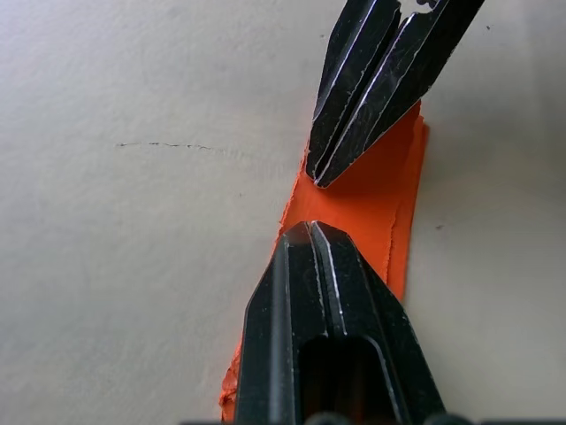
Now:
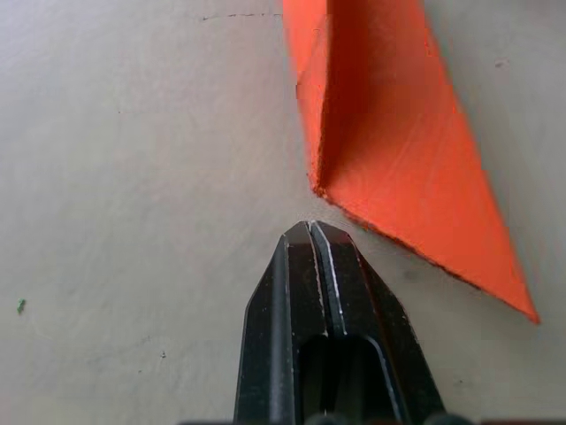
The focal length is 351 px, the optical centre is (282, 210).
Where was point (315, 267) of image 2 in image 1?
on the gripper
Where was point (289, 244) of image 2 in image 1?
on the gripper
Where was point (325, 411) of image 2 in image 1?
on the gripper
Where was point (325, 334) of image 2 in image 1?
on the gripper
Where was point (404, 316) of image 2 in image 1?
on the gripper
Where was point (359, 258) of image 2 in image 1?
on the gripper
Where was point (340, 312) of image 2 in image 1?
on the gripper
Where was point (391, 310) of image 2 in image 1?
on the gripper
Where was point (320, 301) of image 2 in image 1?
on the gripper
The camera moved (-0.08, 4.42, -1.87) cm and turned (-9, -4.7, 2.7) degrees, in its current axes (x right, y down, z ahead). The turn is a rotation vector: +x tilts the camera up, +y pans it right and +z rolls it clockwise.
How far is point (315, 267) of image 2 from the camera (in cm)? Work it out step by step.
In image 1: it moves with the camera, so can't triangulate
Estimated depth ≈ 7.0 cm
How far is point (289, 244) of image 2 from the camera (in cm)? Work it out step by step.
In image 1: it moves with the camera, so can't triangulate
Estimated depth ≈ 7.6 cm
